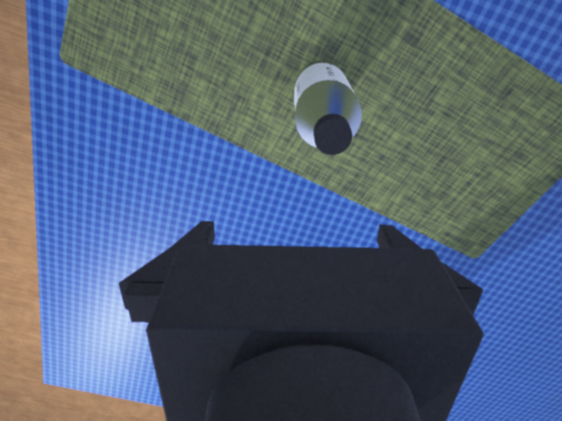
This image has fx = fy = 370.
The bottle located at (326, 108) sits 30 cm from the camera.
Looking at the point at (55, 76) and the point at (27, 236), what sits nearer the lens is the point at (55, 76).
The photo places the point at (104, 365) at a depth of 71 cm.
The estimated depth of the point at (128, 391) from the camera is 76 cm.
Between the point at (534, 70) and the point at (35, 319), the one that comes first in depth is the point at (534, 70).
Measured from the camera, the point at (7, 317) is 181 cm away.
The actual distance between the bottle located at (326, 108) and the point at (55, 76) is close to 33 cm.
